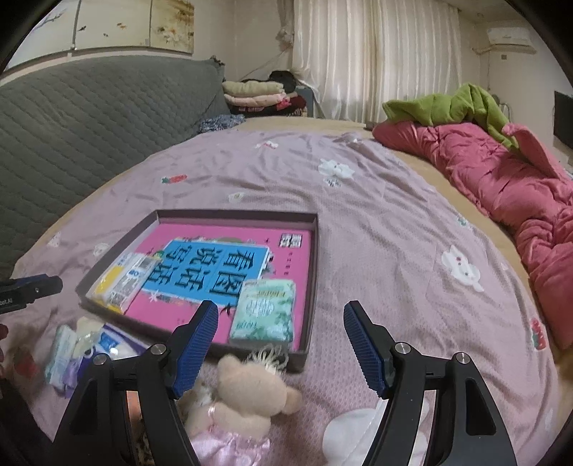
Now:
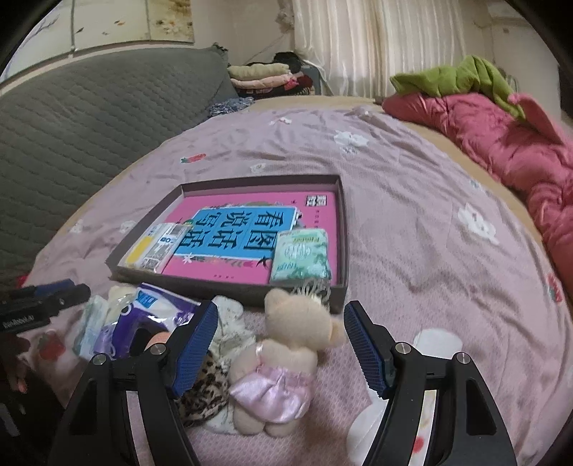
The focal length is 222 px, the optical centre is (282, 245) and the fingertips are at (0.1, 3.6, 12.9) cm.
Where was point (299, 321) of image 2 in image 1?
[250, 392]
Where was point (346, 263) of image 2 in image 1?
[311, 323]
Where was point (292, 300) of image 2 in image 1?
[244, 370]
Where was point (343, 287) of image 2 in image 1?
[303, 353]
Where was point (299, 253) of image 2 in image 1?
[261, 310]
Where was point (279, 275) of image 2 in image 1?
[237, 334]
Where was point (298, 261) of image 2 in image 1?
[258, 320]
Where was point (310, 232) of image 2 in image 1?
[276, 284]
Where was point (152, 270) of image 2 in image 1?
[118, 305]
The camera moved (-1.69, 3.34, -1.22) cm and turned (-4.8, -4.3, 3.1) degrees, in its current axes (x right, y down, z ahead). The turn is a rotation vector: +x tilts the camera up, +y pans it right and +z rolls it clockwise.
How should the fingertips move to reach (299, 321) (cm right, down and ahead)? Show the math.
Match in image 1: (250, 392)
Lens distortion: too large to triangulate
Estimated depth: about 13.5 cm
Right of the camera: about 1.0 cm
Down from the camera: about 4.8 cm
Offset = (right, down, depth) - fingertips = (1.0, 4.8, 13.5) - (0.1, 3.6, 12.9) = (0.9, 1.2, 0.6) cm
Would the fingertips close on that exact spot? maybe
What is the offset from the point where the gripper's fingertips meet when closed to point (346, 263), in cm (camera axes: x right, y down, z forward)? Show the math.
Match in image 1: (311, 323)
Lens distortion: too large to triangulate
Estimated depth: about 18.6 cm
Right of the camera: about 5.5 cm
Down from the camera: about 1.6 cm
Offset = (right, down, depth) - fingertips = (5.5, 1.6, 18.6) - (0.1, 3.6, 12.9) = (5.4, -2.0, 5.7) cm
Would the fingertips close on that exact spot? no
